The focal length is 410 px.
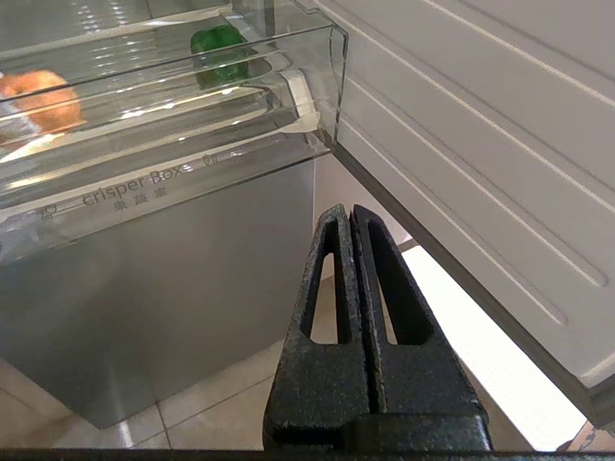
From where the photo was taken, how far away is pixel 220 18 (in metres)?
0.607

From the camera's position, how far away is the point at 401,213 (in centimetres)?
45.7

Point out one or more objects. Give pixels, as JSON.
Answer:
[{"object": "pale tiled floor", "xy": [209, 410]}, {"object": "wide transparent plastic fridge drawer", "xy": [312, 76]}]

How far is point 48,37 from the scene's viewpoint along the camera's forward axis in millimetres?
568

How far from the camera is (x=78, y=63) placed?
1.853 feet

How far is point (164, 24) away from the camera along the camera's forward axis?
601mm

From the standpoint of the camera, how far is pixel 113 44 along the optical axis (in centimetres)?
58.5

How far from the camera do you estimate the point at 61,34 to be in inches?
22.57

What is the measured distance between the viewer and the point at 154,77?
36.8 centimetres
